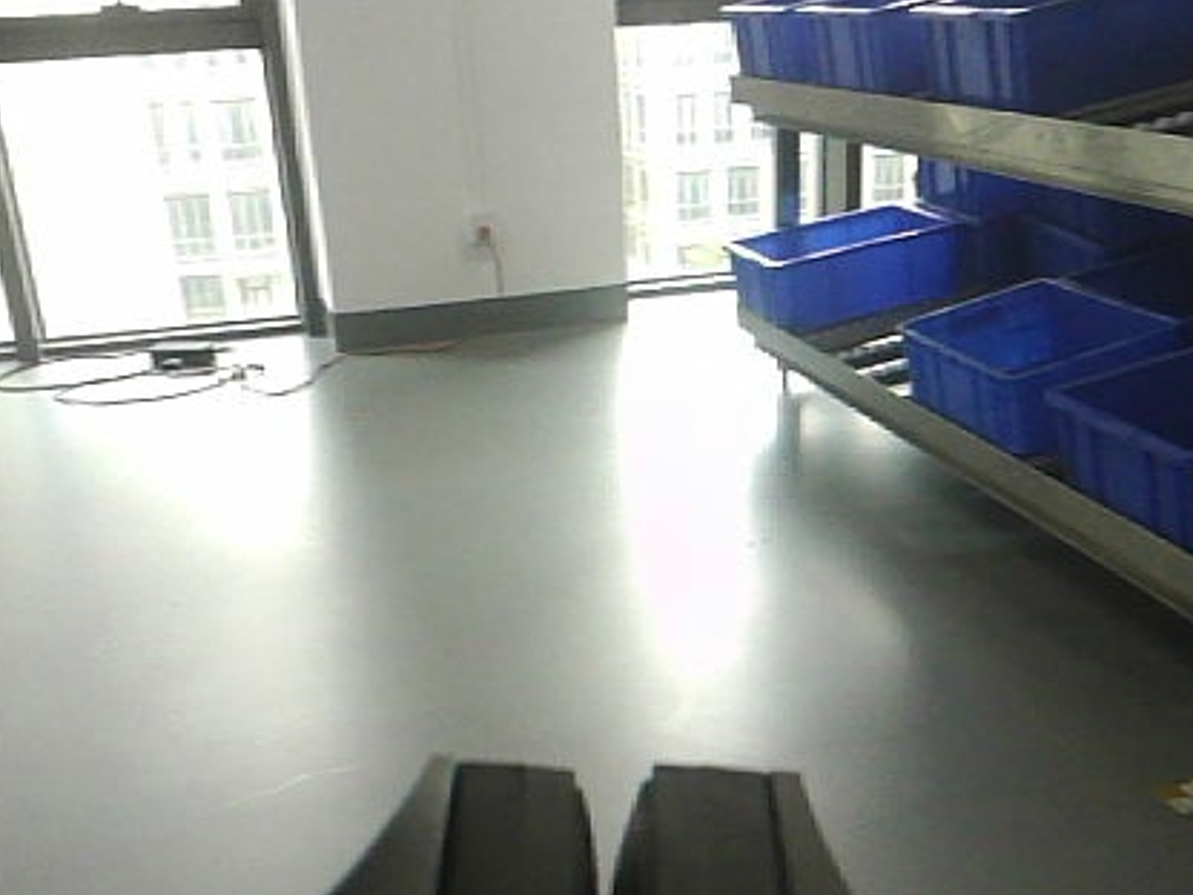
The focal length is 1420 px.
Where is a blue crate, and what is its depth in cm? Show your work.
Pixel: (864, 262)
Edges: (741, 293), (964, 238)
Apparent span = sqrt((964 - 741)**2 + (293 - 238)**2) = 230 px
Real span ~ 44.7 cm
Distance = focal length * real span / apparent span = 1420 * 44.7 / 230 = 276.0 cm
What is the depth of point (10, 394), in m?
3.672
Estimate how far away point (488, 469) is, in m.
2.988
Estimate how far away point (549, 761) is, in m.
1.904
